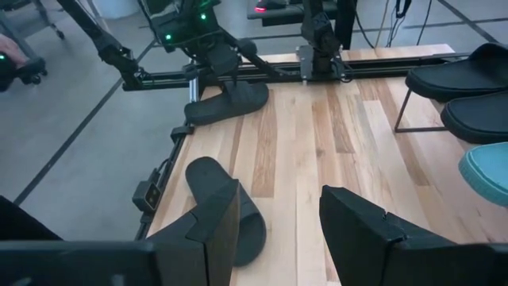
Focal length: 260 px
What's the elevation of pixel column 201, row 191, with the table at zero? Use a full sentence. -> Measured up from the table, pixel column 201, row 191 is at 1.7 in.
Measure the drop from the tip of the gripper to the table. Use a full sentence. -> The fingertips are 13.4 in off the table.
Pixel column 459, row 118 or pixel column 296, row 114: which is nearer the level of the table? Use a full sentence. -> The one that's lower is pixel column 296, row 114.
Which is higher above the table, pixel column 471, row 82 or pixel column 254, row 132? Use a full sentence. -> Of pixel column 471, row 82 and pixel column 254, row 132, pixel column 471, row 82 is higher.
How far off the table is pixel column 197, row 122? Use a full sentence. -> Pixel column 197, row 122 is 0.7 in above the table.
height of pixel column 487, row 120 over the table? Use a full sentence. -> Measured up from the table, pixel column 487, row 120 is at 6.9 in.
